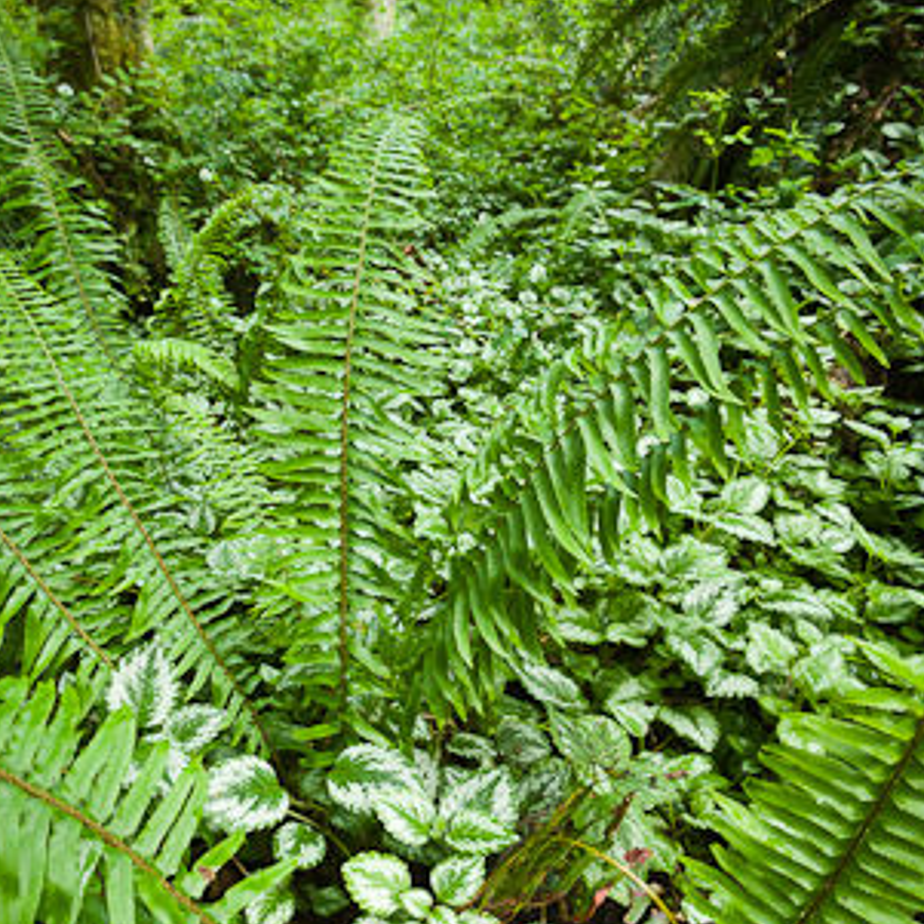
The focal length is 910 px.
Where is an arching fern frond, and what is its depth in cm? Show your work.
Pixel: (348, 400)
Endpoints: (323, 689), (366, 124)
Span in pixels = √((366 - 323)² + (689 - 124)²) = 567 px
True span ≈ 55.0 cm
Distance from the camera = focal length · true span / span in pixels = 910 · 55.0 / 567 = 88.3 cm
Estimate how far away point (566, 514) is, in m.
0.744
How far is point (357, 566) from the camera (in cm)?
90.1
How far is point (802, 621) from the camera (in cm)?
99.0
